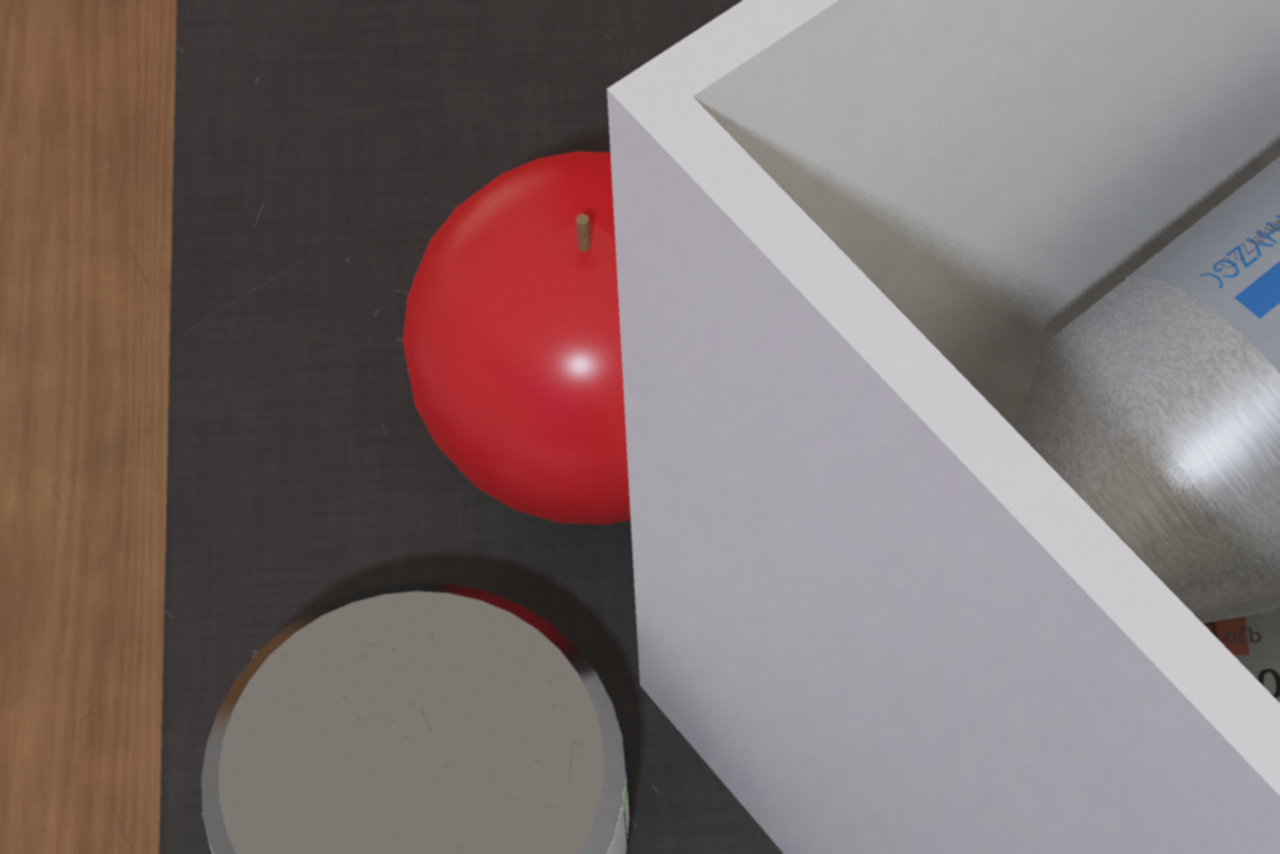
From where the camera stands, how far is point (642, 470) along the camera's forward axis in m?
0.547

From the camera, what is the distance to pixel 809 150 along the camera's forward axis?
0.486 meters

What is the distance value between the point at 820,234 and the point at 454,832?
0.649 feet

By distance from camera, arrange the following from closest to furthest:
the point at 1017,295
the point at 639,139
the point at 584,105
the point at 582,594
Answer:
the point at 639,139, the point at 1017,295, the point at 582,594, the point at 584,105

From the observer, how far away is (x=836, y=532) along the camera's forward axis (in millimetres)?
478

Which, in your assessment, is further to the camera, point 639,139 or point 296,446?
point 296,446

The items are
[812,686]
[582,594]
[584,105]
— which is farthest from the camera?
[584,105]

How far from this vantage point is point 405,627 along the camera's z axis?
2.002 feet

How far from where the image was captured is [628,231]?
47.7 centimetres

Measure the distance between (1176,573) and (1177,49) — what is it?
97mm

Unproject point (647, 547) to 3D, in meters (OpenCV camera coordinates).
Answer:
(0.001, 0.023, 0.574)

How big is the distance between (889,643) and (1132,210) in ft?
0.489

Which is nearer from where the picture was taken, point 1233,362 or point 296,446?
point 1233,362

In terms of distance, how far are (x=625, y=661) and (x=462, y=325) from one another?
3.36 inches

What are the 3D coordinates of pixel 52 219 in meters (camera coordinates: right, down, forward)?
(-0.341, -0.120, 1.734)

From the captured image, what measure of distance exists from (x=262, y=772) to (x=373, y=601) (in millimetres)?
43

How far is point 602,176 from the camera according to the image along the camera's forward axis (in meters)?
0.621

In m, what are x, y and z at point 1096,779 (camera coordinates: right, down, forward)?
(0.068, 0.052, 0.444)

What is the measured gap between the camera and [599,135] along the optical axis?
2.328ft

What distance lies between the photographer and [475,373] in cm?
60.9

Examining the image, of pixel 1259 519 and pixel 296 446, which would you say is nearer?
pixel 1259 519

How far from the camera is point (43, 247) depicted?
1725mm

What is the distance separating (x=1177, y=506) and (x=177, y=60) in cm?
29.4
